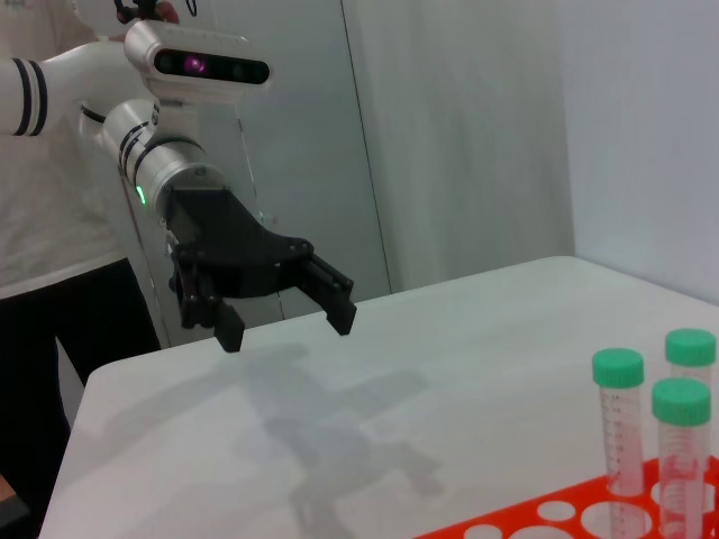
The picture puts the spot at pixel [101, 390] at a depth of seventy-one centimetres.
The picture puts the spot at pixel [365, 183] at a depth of two hundred two centimetres.
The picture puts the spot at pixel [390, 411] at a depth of fifty-seven centimetres.
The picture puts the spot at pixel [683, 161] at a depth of sixty-eight centimetres.
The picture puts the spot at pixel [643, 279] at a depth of seventy-nine centimetres.
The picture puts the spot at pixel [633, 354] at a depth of thirty centimetres.
